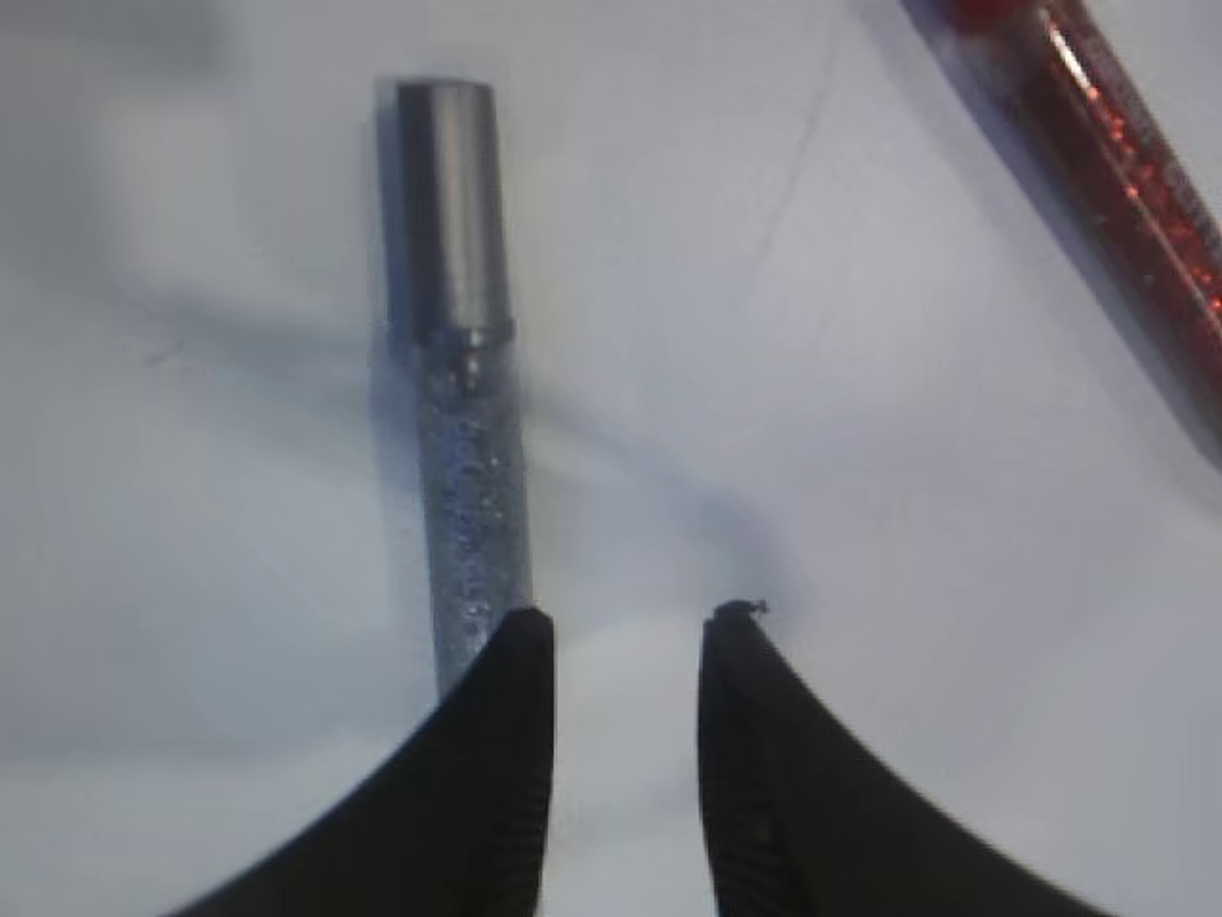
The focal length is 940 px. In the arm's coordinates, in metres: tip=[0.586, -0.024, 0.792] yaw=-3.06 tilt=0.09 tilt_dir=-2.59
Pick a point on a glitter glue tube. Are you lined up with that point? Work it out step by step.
Glitter glue tube: at (468, 411)
Going straight down, the gripper lands at: (614, 579)
Gap right in the picture: about -0.021 m
Gap up in the picture: about 0.030 m
Picture right, in the arm's axes = (cos(yaw), sin(yaw)) = (cos(-3.06), sin(-3.06)) = (-0.997, -0.082)
Picture up, in the arm's axes = (-sin(yaw), cos(yaw)) = (0.082, -0.997)
Move = gap right * picture right + gap up * picture up = -0.021 * (-0.997, -0.082) + 0.030 * (0.082, -0.997) = (0.023, -0.028) m
Target = tip + move = (0.586, -0.024) + (0.023, -0.028) = (0.609, -0.052) m
Length of the move = sqrt(0.023^2 + (-0.028)^2) = 0.036 m
Lined up (within 0.02 m)? 0.036 >= 0.02, so no
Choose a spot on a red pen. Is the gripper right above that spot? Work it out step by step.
Red pen: at (1041, 56)
Going straight down, the gripper lands at: (614, 579)
Gap right in the picture: about 0.054 m
Gap up in the picture: about 0.075 m
Picture right, in the arm's axes = (cos(yaw), sin(yaw)) = (cos(-3.06), sin(-3.06)) = (-0.997, -0.082)
Picture up, in the arm's axes = (-sin(yaw), cos(yaw)) = (0.082, -0.997)
Move = gap right * picture right + gap up * picture up = 0.054 * (-0.997, -0.082) + 0.075 * (0.082, -0.997) = (-0.048, -0.079) m
Target = tip + move = (0.586, -0.024) + (-0.048, -0.079) = (0.538, -0.103) m
Length of the move = sqrt((-0.048)^2 + (-0.079)^2) = 0.092 m
Lined up (within 0.02 m)? 0.092 >= 0.02, so no
